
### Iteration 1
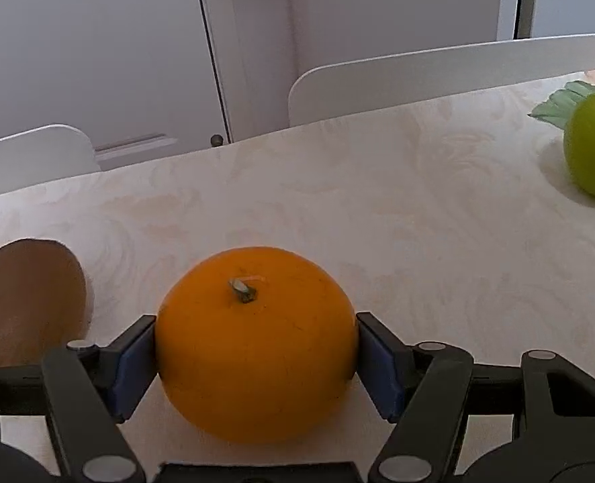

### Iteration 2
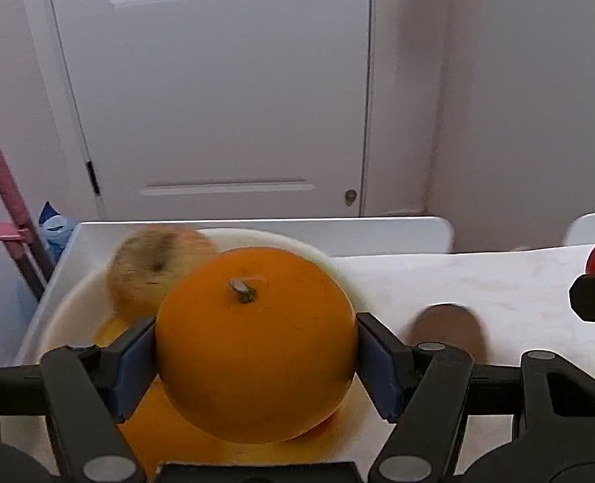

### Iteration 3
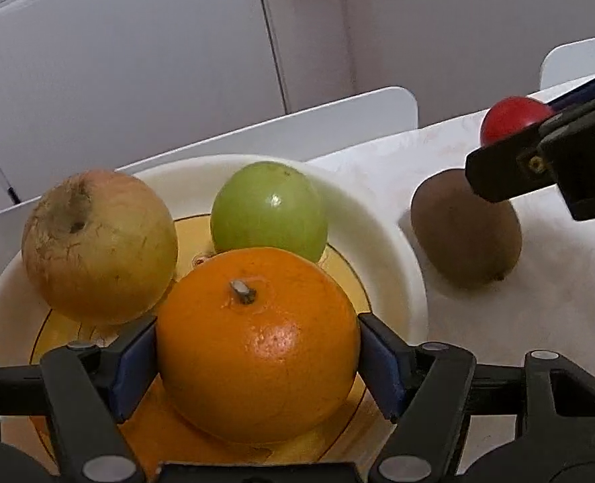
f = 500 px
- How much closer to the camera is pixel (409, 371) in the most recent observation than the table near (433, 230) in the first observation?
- 10.5 cm
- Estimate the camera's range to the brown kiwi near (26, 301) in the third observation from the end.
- 16.3 cm
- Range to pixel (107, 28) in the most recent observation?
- 99.5 cm
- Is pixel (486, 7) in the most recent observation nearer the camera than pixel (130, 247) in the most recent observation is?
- no
